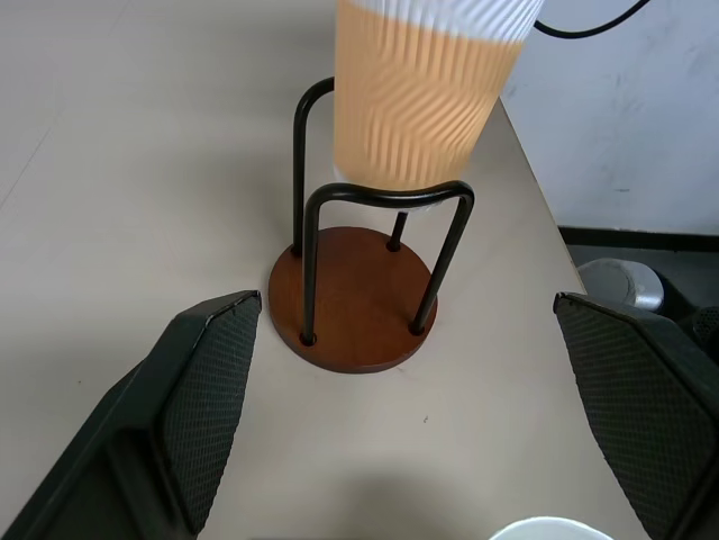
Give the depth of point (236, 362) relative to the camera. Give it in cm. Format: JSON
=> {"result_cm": 8.8}
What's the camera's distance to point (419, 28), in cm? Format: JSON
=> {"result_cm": 13.1}
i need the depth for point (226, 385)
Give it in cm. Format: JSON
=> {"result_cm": 8.2}
